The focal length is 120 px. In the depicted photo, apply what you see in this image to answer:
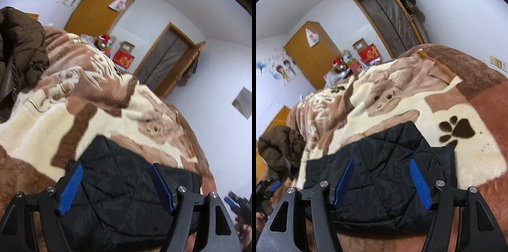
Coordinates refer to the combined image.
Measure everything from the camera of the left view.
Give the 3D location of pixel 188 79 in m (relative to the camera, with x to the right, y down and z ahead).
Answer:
(1.395, -1.038, 2.236)

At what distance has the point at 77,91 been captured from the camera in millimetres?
509

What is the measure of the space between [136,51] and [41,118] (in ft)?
8.58

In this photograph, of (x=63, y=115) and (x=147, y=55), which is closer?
(x=63, y=115)

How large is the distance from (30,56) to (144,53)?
8.572ft

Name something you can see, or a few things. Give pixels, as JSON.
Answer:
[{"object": "brown coat", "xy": [5, 48]}]

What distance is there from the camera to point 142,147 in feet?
1.73

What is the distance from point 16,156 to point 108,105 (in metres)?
0.48

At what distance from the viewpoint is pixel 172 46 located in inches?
93.69

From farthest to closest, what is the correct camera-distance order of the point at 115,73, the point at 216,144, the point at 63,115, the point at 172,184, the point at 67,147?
1. the point at 216,144
2. the point at 115,73
3. the point at 63,115
4. the point at 67,147
5. the point at 172,184

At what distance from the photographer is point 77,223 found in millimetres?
166

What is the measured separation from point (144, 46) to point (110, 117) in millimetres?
2484

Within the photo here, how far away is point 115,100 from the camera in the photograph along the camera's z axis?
0.61 m

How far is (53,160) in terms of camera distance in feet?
0.89

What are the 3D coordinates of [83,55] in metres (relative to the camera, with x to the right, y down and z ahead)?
(-0.214, -0.372, 0.512)

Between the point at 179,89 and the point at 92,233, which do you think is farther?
the point at 179,89

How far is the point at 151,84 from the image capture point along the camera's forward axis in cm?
308.7

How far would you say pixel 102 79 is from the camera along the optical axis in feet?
1.89
